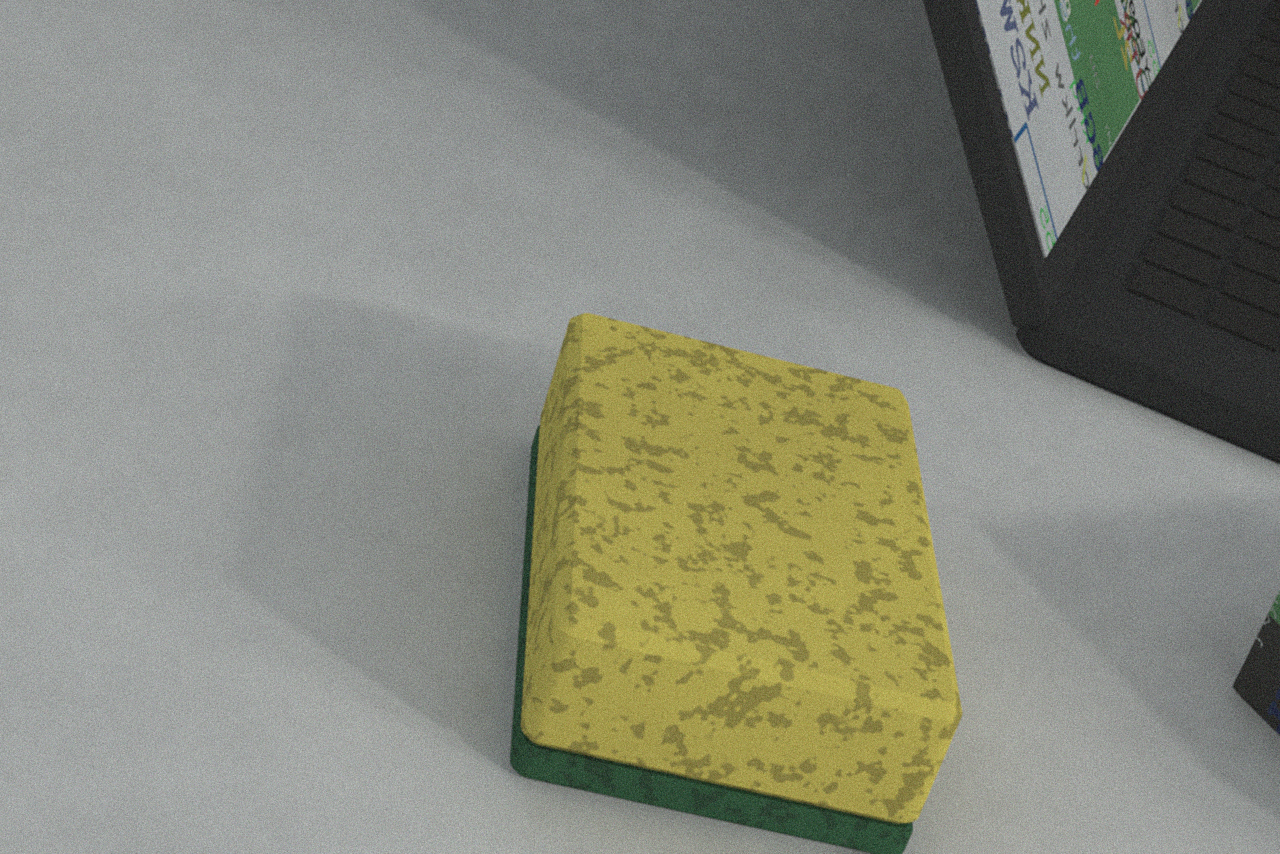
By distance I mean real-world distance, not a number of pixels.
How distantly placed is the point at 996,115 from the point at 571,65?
5.02 inches

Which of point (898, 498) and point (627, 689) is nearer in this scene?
point (627, 689)

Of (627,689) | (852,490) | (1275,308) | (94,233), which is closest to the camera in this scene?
(627,689)

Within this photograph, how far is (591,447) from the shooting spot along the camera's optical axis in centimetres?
42.5

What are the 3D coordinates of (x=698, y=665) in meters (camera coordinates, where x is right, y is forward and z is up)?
(0.009, 0.385, -0.035)

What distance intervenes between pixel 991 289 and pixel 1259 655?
5.77 inches

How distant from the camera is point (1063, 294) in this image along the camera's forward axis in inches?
22.45

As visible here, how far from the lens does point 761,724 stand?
1.281 ft

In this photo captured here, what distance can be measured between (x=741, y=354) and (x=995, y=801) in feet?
0.308

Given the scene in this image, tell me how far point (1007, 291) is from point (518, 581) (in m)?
0.165

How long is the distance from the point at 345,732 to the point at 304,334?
11.7 centimetres

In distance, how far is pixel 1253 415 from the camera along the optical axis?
55.2 centimetres

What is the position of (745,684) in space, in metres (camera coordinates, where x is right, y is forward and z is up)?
(0.016, 0.387, -0.038)

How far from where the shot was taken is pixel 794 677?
38.7cm

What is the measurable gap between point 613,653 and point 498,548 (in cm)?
6.8

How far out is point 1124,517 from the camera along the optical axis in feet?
1.700

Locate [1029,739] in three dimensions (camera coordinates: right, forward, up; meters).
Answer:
(0.066, 0.443, -0.053)

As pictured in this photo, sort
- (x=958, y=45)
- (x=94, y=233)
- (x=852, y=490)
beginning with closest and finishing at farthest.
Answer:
(x=852, y=490)
(x=94, y=233)
(x=958, y=45)

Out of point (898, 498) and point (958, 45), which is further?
point (958, 45)

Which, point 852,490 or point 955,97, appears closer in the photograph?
point 852,490

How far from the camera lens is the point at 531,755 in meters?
0.394

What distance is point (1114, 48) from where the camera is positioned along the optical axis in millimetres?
645

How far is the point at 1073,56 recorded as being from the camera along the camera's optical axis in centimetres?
60.9
